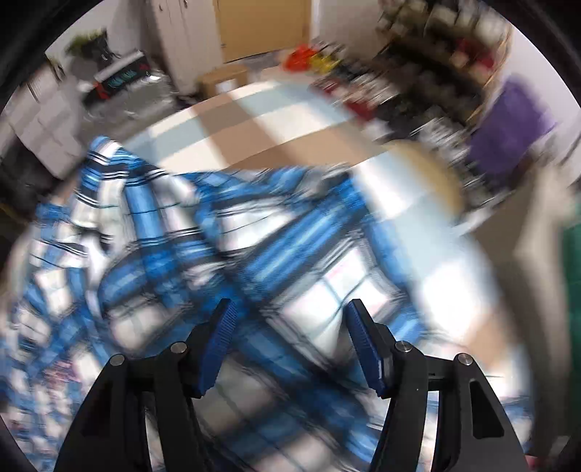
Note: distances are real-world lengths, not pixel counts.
Give an estimate of the distance between pixel (247, 167) and pixel (483, 281). Answer: Looks like 23.2 cm.
Identify the one closer to the camera: pixel (247, 167) or pixel (446, 102). Answer: pixel (247, 167)
Find the depth of pixel (157, 383). Answer: Maybe 5.4 cm.
Determine whether pixel (440, 301) or pixel (201, 70) is closer to the camera. Answer: The nearer one is pixel (440, 301).
Who's closer to the camera, pixel (483, 281) or pixel (459, 127)? Answer: That would be pixel (483, 281).
